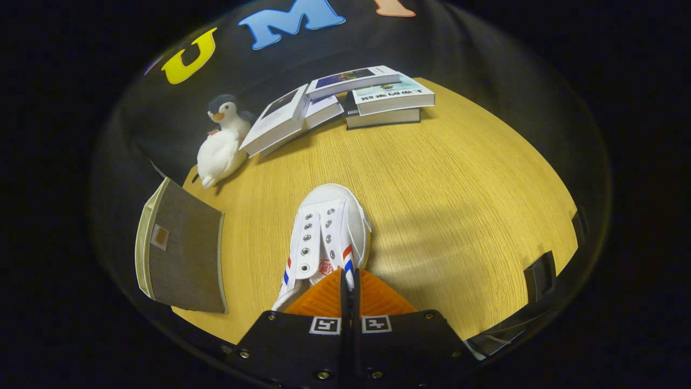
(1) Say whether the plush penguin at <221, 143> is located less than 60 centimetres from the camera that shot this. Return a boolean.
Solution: True
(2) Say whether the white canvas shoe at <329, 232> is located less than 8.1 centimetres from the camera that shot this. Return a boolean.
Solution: False
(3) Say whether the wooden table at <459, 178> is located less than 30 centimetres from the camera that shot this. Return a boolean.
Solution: True
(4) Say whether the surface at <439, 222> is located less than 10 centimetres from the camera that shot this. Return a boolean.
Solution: False
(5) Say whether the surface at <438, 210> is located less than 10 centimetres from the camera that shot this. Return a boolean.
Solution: False
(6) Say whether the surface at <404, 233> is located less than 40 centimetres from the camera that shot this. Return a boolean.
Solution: True
